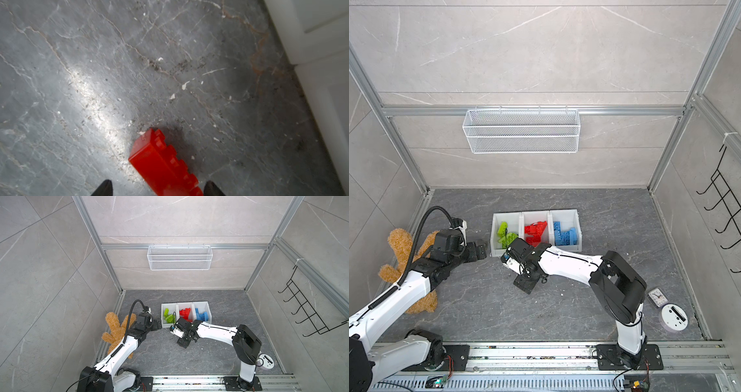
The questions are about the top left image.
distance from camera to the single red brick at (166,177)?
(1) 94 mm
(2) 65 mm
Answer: 1
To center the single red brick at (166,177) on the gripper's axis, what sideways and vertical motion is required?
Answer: 3 mm to the right, then 7 mm up
